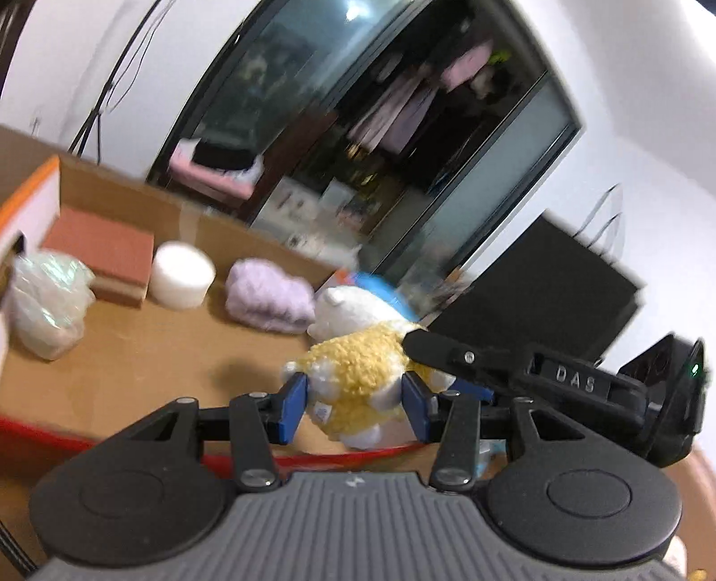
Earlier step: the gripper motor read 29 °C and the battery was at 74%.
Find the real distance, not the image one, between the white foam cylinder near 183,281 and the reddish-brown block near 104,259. 7.2 centimetres
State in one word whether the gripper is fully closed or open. Open
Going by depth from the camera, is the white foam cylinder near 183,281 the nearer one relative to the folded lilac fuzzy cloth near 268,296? yep
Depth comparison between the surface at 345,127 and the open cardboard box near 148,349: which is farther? the surface at 345,127
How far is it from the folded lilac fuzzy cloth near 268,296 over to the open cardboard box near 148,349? 12.2 centimetres
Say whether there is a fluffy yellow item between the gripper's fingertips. Yes, there is.
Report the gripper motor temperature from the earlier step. 29 °C
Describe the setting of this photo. It is an indoor room with white walls and a glass-fronted wardrobe holding clothes.
